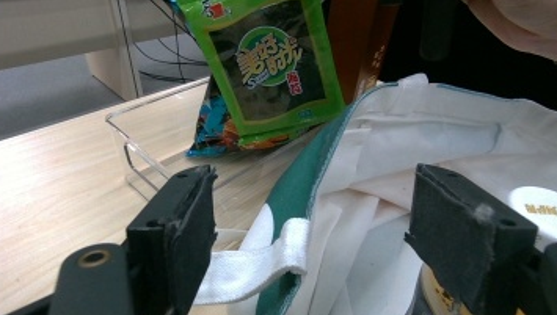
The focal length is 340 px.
farther target (point (80, 260), point (151, 188))	Point (151, 188).
point (422, 143) z-depth	28.8 cm.
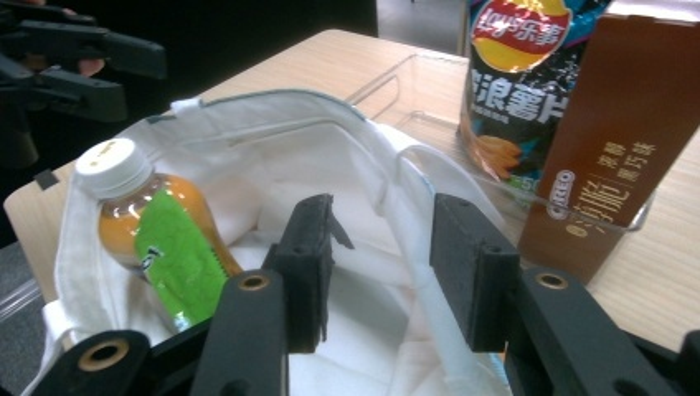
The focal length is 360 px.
farther target (point (388, 109), point (631, 159))	Point (388, 109).
point (193, 136) z-depth	28.2 cm.
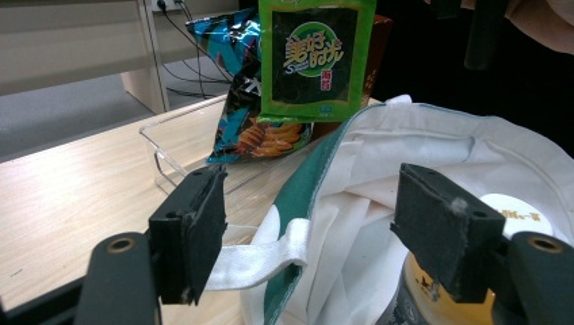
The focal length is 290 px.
farther target (point (176, 150), point (152, 50))	Point (152, 50).
point (271, 45) z-depth	28.8 cm.
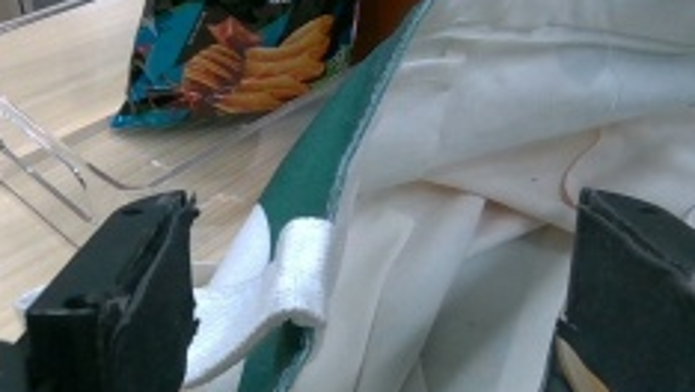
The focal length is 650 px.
farther target (point (7, 384), point (111, 182))	Point (111, 182).
point (681, 384) z-depth	7.8 cm.
